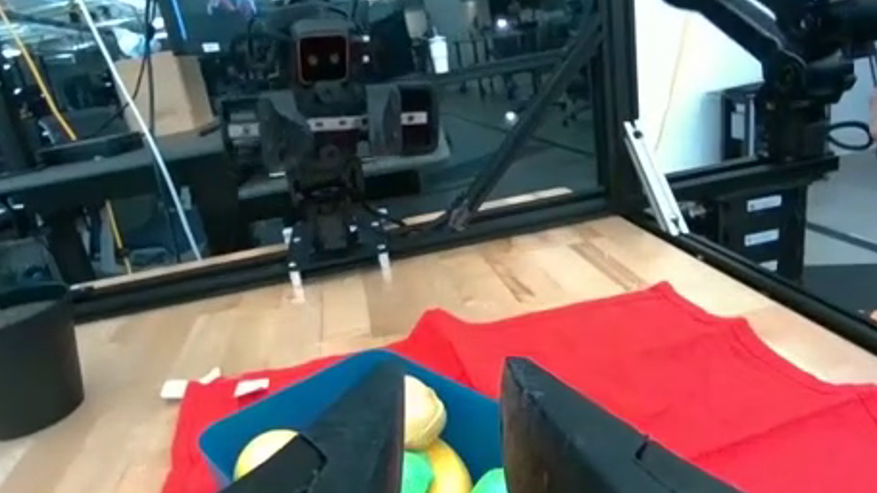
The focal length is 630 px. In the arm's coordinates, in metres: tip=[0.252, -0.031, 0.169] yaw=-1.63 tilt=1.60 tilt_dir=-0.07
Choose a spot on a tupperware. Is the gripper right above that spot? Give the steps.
Tupperware: pixel (235, 436)
Where the gripper would land: below the image
Gap right in the image ≈ -0.126 m
Gap up in the image ≈ 0.211 m
Image right, in the arm's axes = (cos(yaw), sin(yaw)) = (cos(-1.63), sin(-1.63)) = (-0.059, -0.998)
Image up, in the arm's axes = (-sin(yaw), cos(yaw)) = (0.998, -0.059)
Move = gap right × image right + gap up × image up = -0.126 × (-0.059, -0.998) + 0.211 × (0.998, -0.059) = (0.218, 0.113) m
Goal = tip + move = (0.252, -0.031) + (0.218, 0.113) = (0.470, 0.082) m
Length of the move = √(0.218² + 0.113²) = 0.246 m
Lined up (within 0.02 m)? 0.246 ≥ 0.02, so no
